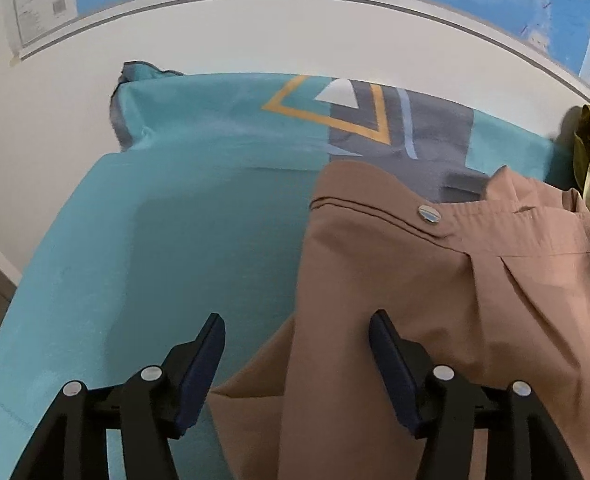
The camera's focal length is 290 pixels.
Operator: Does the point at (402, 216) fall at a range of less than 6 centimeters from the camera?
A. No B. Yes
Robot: A. No
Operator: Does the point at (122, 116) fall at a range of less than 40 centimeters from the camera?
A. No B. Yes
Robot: B. Yes
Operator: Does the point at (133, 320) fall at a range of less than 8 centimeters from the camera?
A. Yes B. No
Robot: B. No
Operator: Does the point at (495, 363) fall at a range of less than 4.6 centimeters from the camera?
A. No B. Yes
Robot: A. No
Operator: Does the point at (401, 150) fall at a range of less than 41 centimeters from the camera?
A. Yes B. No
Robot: A. Yes
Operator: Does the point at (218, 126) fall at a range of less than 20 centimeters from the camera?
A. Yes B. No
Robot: B. No
